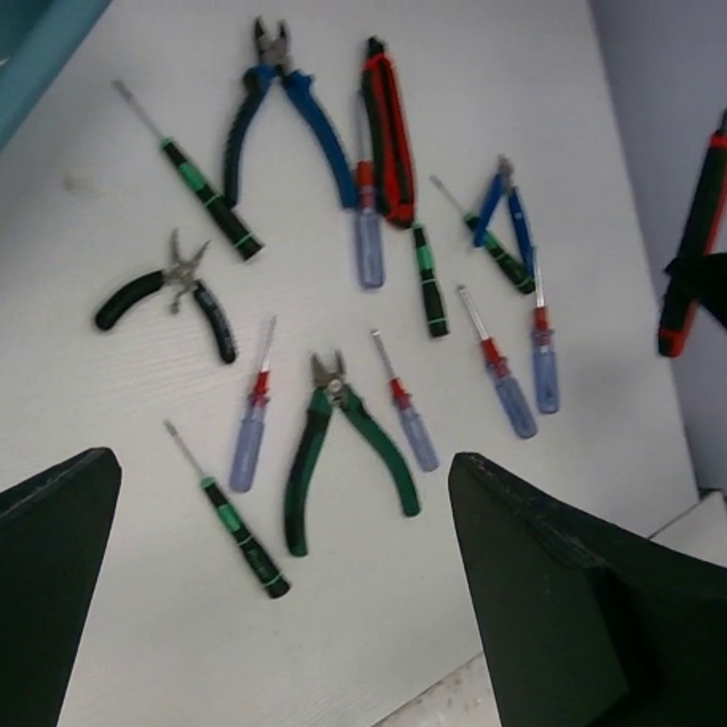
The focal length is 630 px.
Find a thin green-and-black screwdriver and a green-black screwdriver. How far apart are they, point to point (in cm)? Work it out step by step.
Thin green-and-black screwdriver: pixel (244, 243), depth: about 43.9 cm
Green-black screwdriver: pixel (522, 279), depth: about 58.0 cm
Difference in the image plane: about 24.4 cm
Depth difference = 58.0 - 43.9 = 14.1 cm
Distance = sqrt(difference in the image plane^2 + depth difference^2) = sqrt(24.4^2 + 14.1^2) = 28.2 cm
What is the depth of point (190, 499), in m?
0.42
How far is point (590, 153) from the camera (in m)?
0.67
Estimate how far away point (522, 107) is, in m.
0.62
